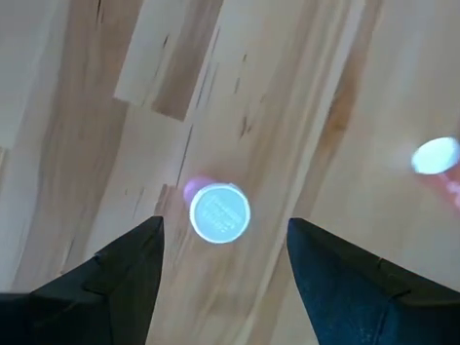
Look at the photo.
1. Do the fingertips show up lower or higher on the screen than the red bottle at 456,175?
lower
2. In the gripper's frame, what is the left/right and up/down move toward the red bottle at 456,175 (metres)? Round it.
0.18 metres to the right / 0.02 metres down
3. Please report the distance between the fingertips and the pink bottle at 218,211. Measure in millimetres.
29 millimetres
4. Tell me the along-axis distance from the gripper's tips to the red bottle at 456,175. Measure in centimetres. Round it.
12 centimetres
